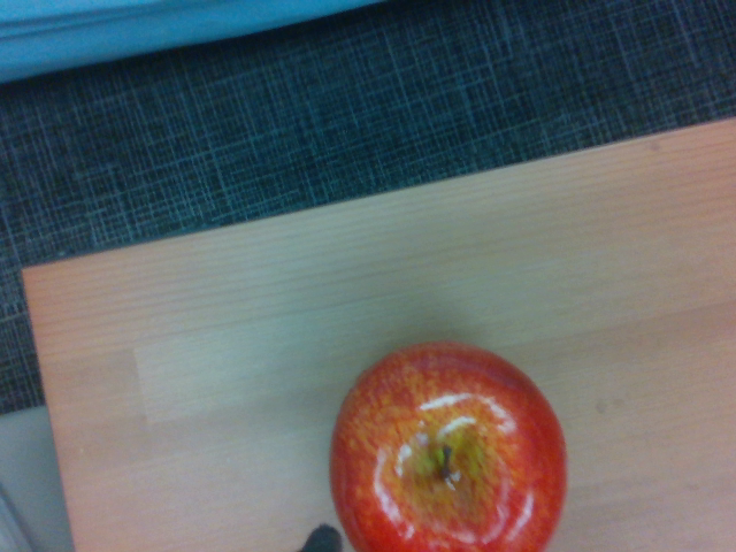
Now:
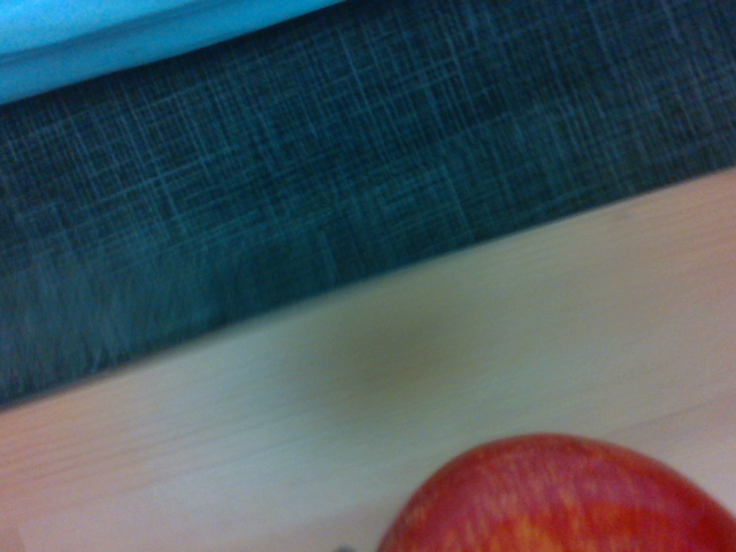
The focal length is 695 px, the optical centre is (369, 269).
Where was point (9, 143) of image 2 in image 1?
[75, 108]
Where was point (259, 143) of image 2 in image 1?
[305, 128]
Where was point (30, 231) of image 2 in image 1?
[85, 191]
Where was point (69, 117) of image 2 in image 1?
[132, 90]
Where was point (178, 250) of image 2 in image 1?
[220, 220]
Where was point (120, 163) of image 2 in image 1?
[175, 136]
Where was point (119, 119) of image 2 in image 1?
[178, 95]
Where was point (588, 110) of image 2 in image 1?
[609, 122]
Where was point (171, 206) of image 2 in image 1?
[218, 179]
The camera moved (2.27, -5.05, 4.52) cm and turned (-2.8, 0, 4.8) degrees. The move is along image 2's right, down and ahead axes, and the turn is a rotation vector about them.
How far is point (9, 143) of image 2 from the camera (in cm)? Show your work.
Match in image 1: (75, 108)
Lens distortion: small
With the camera's turn undone = (75, 108) rotated by (2.8, 0, -4.8) degrees = (58, 97)
Shift in x = 58 − 9 = 49 px
Pixels from centre = 58 − 369 = -311 px
Depth = (focal length × move right − pixels from centre × move ahead) / shift = (695 × 2.27 − (-311) × 4.52) / 49 = (1577.65 − (-1405.72)) / 49 = 2983.37 / 49 = 60.9 cm
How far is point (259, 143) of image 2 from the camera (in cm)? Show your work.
Match in image 1: (305, 128)
Lens distortion: small
With the camera's turn undone = (305, 128) rotated by (2.8, 0, -4.8) degrees = (291, 98)
Shift in y = 98 − 143 = -45 px
Pixels from centre = 98 − 269 = -171 px
Depth = (focal length × move down − pixels from centre × move ahead) / shift = (695 × (-5.05) − (-171) × 4.52) / (-45) = (-3509.75 − (-772.92)) / (-45) = -2736.83 / (-45) = 60.8 cm
